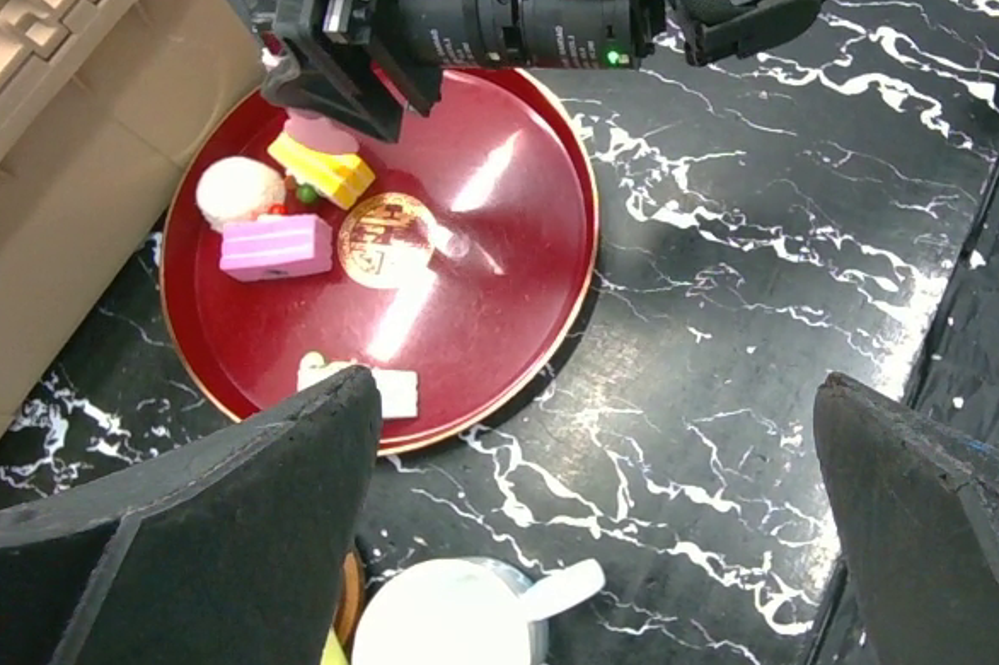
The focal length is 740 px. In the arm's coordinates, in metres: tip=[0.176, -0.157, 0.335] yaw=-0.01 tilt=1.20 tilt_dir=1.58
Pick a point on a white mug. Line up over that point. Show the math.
White mug: at (450, 641)
Where the gripper would land: (629, 487)
Offset right in the picture ≈ -0.085 m
Offset up in the picture ≈ -0.078 m
Picture right, in the arm's axes = (cos(yaw), sin(yaw)) = (cos(-0.01), sin(-0.01)) = (1.000, -0.010)
Picture up, in the arm's axes = (-sin(yaw), cos(yaw)) = (0.010, 1.000)
Move = offset right · picture right + offset up · picture up = -0.085 · (1.000, -0.010) + (-0.078) · (0.010, 1.000) = (-0.086, -0.077) m
New position = tip + move = (0.176, -0.157) + (-0.086, -0.077) = (0.090, -0.234) m
Length of the move = √((-0.086)² + (-0.077)²) = 0.115 m
Lined up to begin with (within 0.02 m)? 0.115 ≥ 0.02, so no
